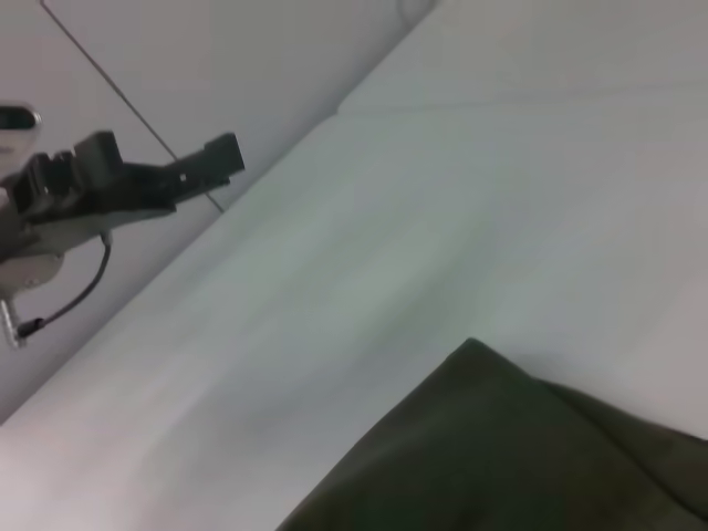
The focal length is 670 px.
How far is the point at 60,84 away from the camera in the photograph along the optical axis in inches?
30.59

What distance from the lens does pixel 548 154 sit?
20.17 inches

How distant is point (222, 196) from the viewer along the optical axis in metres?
0.895

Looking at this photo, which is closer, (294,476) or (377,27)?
(294,476)

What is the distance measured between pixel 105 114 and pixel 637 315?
2.214 feet

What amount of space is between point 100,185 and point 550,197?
0.297m

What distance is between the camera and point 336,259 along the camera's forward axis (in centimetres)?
59.0

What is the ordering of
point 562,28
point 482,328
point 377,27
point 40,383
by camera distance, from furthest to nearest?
point 377,27
point 40,383
point 562,28
point 482,328

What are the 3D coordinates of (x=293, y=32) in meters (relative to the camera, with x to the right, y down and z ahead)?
(-0.090, -0.318, 0.906)

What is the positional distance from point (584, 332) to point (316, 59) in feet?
2.238

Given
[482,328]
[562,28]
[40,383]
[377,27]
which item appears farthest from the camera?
[377,27]

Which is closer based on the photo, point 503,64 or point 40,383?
point 503,64

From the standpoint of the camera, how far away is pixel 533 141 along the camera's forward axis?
539 millimetres

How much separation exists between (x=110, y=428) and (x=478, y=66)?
1.706 ft

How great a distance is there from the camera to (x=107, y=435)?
600 millimetres

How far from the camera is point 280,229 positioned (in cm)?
72.2

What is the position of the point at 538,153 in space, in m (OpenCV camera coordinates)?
(0.138, -0.090, 0.523)

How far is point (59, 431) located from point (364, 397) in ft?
1.301

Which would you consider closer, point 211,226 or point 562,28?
point 562,28

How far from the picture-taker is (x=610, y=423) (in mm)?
301

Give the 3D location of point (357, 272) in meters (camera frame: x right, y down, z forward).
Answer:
(-0.002, 0.003, 0.550)

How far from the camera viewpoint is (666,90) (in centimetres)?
48.3

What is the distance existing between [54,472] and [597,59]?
0.600 m
